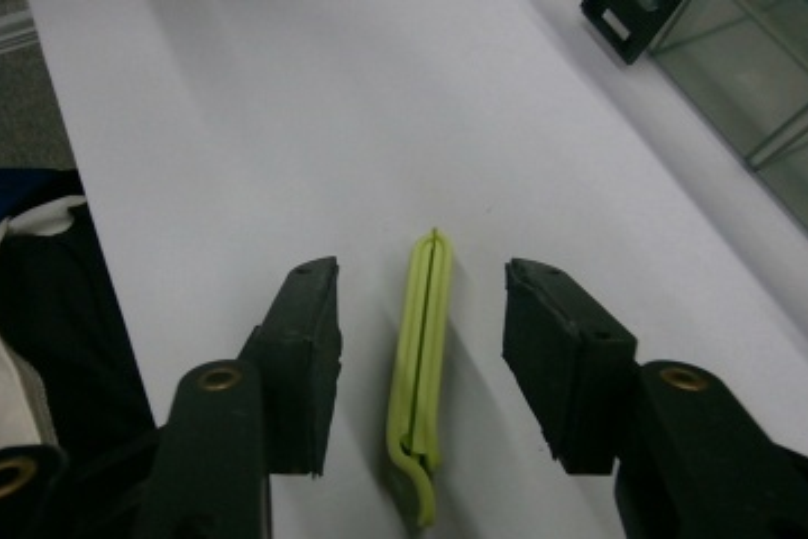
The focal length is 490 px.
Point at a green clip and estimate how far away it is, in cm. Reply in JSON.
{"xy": [418, 364], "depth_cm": 11.2}
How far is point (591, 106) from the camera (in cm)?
15.3
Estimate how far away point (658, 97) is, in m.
0.154
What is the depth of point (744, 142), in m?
0.140
